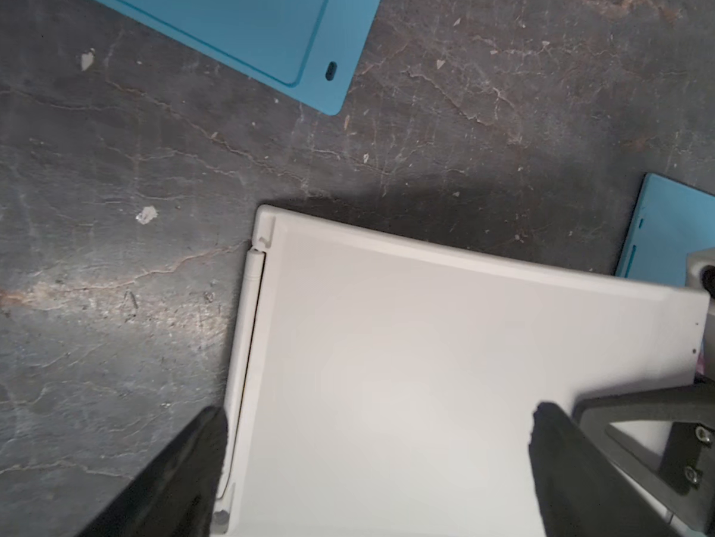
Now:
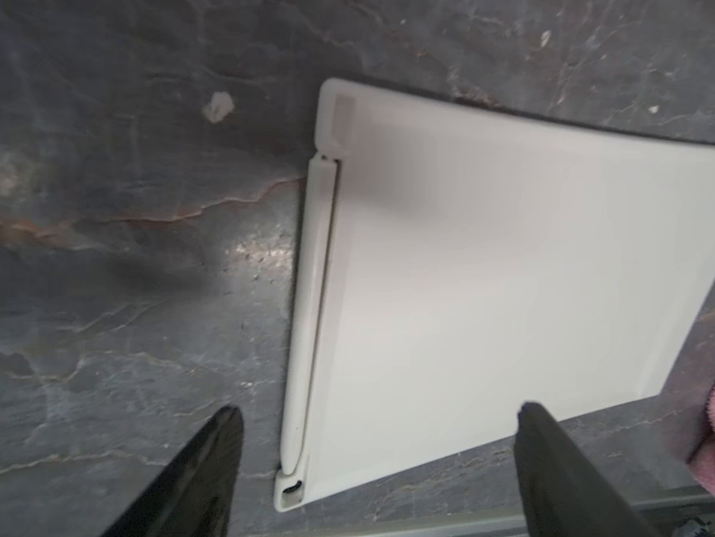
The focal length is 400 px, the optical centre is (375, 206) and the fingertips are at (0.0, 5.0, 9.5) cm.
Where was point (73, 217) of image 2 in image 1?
[48, 288]
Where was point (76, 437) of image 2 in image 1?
[34, 450]
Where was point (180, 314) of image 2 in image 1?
[117, 352]
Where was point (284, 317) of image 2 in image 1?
[194, 352]
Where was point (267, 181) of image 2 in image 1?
[180, 258]
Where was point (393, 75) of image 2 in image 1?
[263, 188]
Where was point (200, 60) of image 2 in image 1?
[135, 189]
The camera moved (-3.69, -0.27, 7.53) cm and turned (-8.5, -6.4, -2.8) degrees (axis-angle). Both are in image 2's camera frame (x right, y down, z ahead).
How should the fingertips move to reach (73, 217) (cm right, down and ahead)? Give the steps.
In image 1: (48, 288)
Lens distortion: small
Corrected for the turn = (48, 288) rotated by (8.5, 6.4, 2.8) degrees = (119, 210)
Disparity in x = 119 - 73 = 46 px
Pixels from centre = 119 - 375 = -256 px
Depth = (focal length * move right - pixels from centre * move ahead) / disparity = (400 * (-3.69) - (-256) * 7.53) / 46 = (-1476 - (-1927.68)) / 46 = 451.68 / 46 = 9.8 cm
Right of the camera = (x - centre x) * depth / focal length = (73 - 375) * 9.8 / 400 = -7.4 cm
Down from the camera = (y - centre y) * depth / focal length = (217 - 206) * 9.8 / 400 = 0.3 cm
From the fingertips = (right, down, depth) - fingertips = (-7.4, 0.3, 9.8) - (0.0, 5.0, 9.5) = (-7.4, -4.7, 0.3) cm
Is that point where the fingertips would close? no
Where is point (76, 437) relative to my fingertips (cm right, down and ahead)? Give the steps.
In image 1: (34, 450)
Lens distortion: small
Corrected for the turn = (34, 450) rotated by (8.5, 6.4, 2.8) degrees = (116, 346)
Disparity in y = 346 - 437 = -91 px
Pixels from centre = 346 - 206 = 140 px
Depth = (focal length * move down - pixels from centre * move ahead) / disparity = (400 * (-0.27) - 140 * 7.53) / (-91) = (-108 - 1054.2) / (-91) = -1162.2 / (-91) = 12.8 cm
Right of the camera: about -9.6 cm
Down from the camera: about 7.0 cm
From the fingertips = (right, down, depth) - fingertips = (-9.6, 7.0, 12.8) - (0.0, 5.0, 9.5) = (-9.6, 2.0, 3.3) cm
Is that point where the fingertips would close? no
